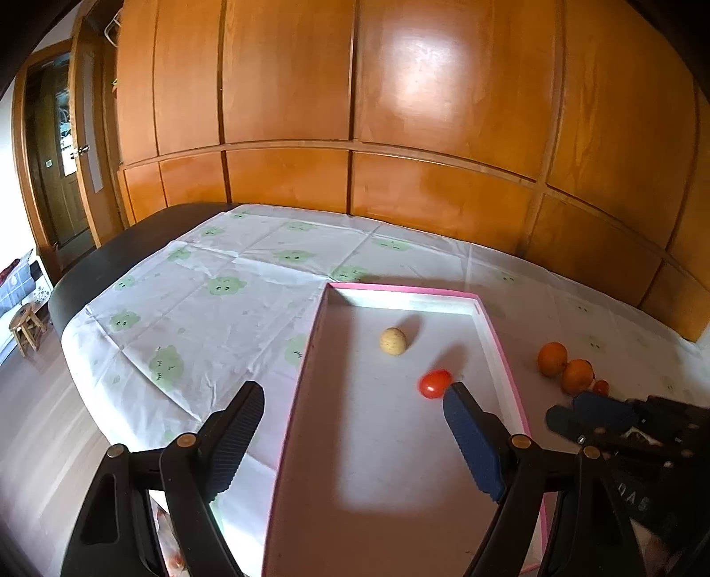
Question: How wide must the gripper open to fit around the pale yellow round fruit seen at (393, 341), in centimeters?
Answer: Looks like 2.7 cm.

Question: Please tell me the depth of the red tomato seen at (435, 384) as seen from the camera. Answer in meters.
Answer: It's roughly 0.223 m from the lens.

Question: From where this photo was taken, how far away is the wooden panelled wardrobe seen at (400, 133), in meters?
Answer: 0.437 m, roughly.

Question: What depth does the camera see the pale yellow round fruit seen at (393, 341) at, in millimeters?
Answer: Estimated at 257 mm.

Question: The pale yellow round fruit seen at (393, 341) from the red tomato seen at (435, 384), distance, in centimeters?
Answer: I get 5.9 cm.

